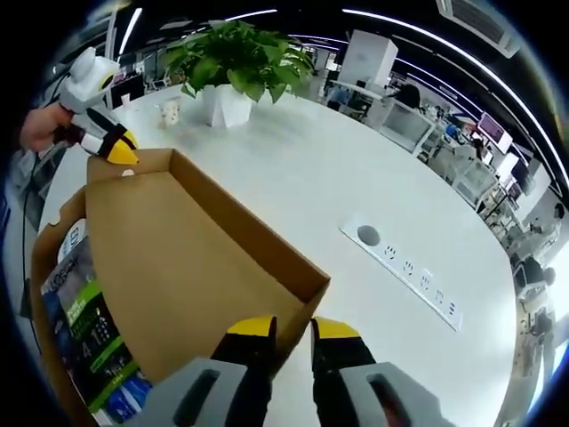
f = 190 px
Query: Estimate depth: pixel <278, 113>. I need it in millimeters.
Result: 557 mm
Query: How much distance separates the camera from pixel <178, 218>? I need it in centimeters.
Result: 18.9 cm
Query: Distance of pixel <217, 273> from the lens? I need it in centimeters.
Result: 16.2 cm
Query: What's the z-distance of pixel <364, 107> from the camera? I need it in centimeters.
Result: 324.0 cm
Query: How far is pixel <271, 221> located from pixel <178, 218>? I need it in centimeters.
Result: 12.6 cm
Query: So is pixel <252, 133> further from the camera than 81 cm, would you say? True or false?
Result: False
